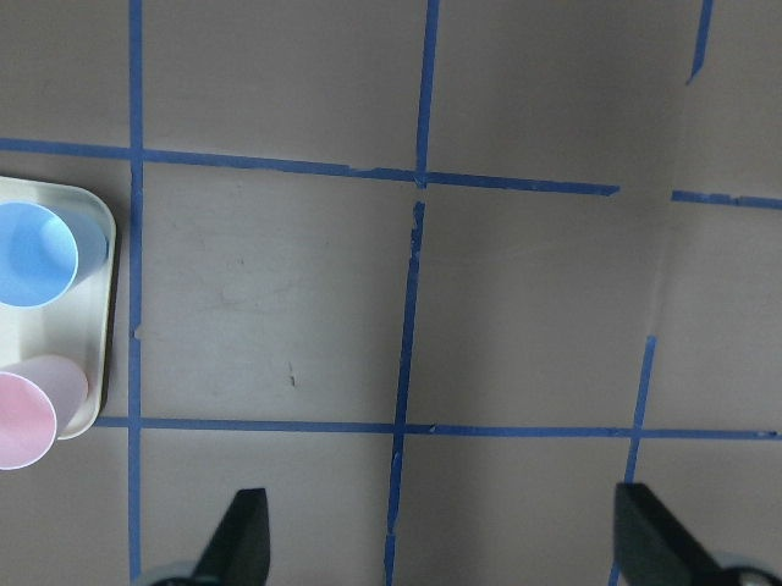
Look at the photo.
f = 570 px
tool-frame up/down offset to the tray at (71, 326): Up by 0.1 inches
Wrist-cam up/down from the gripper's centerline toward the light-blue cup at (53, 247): Up
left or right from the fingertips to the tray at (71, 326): Left
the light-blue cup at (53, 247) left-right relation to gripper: Left
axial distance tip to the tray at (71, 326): 10.8 inches
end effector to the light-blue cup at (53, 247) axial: 10.8 inches
